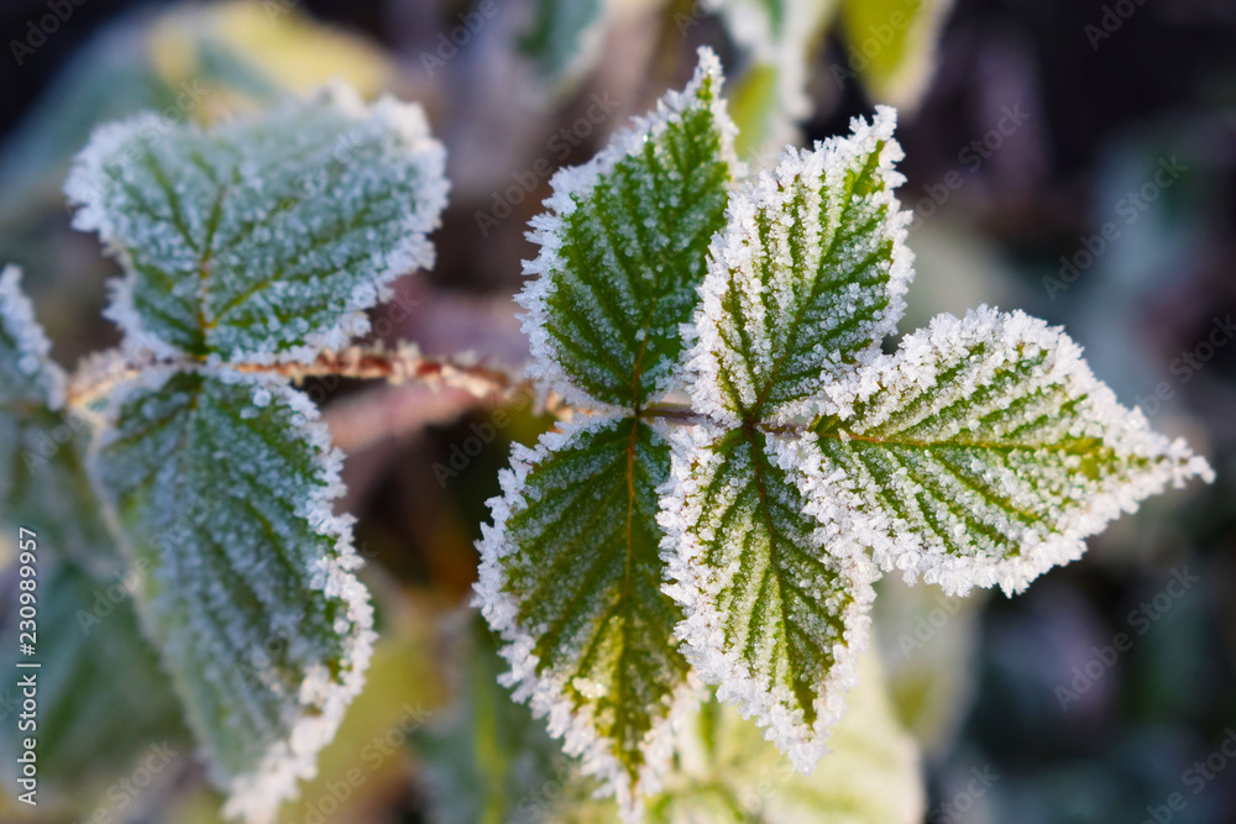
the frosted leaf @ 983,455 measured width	3.2 cm
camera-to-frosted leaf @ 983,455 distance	16.3 cm
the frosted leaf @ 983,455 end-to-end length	4.7 cm
